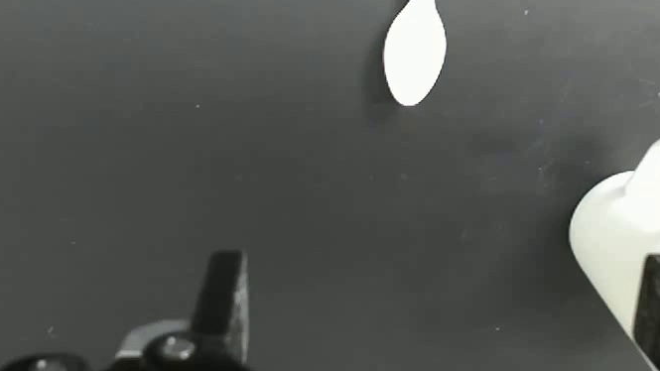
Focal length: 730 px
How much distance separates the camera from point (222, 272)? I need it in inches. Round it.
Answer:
around 6 in
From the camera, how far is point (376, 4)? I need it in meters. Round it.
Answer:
around 0.39 m
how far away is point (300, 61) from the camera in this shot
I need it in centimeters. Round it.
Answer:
around 40 cm
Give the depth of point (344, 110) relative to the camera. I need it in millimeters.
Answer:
around 406 mm
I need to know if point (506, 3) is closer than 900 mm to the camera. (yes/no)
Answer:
yes
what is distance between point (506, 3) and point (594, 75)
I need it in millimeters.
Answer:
around 66 mm
